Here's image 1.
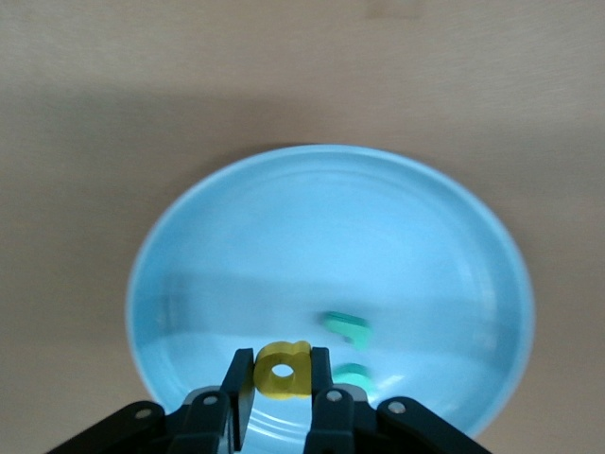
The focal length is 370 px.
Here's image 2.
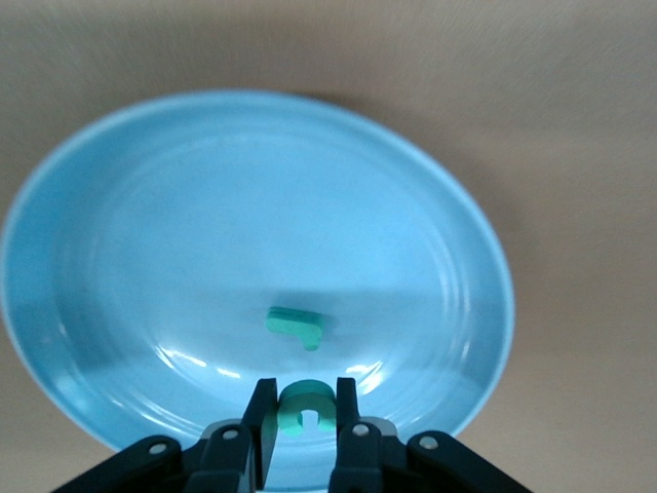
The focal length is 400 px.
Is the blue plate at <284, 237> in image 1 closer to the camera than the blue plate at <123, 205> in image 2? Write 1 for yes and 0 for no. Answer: 0
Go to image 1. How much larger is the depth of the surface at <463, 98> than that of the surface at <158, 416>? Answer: 5.7 cm.
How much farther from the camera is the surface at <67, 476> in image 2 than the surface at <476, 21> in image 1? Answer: 9.2 cm.
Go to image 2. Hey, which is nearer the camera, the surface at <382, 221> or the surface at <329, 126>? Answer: The surface at <329, 126>.
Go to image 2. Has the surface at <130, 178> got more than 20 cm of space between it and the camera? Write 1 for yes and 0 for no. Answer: 0
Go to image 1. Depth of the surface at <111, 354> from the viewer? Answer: 22.0 cm.
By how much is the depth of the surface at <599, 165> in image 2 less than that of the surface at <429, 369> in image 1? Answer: 5.9 cm.
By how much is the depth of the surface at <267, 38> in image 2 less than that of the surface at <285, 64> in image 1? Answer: 3.3 cm.
